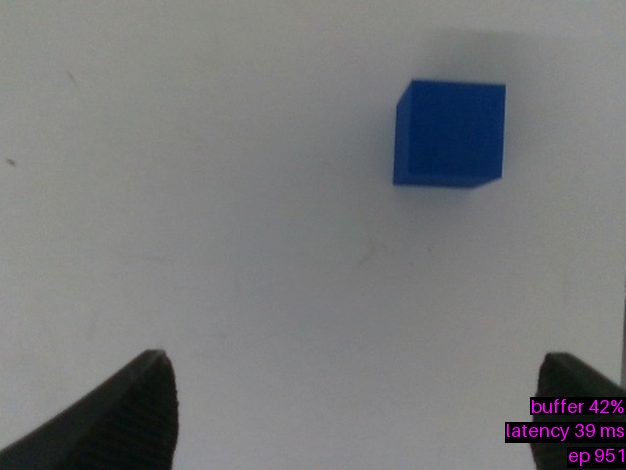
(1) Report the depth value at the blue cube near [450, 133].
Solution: Depth: 299 millimetres.
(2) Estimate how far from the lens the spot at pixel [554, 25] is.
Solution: Its depth is about 356 millimetres.
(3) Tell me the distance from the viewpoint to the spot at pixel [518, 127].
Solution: The spot at pixel [518, 127] sits about 351 millimetres away.
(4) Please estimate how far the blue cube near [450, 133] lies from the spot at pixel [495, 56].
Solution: Roughly 87 millimetres in a straight line.
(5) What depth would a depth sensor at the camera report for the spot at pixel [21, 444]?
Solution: 81 millimetres from the camera.
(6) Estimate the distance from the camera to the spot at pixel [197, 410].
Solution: The camera is 334 millimetres from the spot at pixel [197, 410].
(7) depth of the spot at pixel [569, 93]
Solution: Its depth is about 354 millimetres.
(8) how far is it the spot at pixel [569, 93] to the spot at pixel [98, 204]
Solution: 285 millimetres or so.
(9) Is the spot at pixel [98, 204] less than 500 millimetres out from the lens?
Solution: yep
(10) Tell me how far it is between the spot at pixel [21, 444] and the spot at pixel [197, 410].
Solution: Somewhere around 264 millimetres.
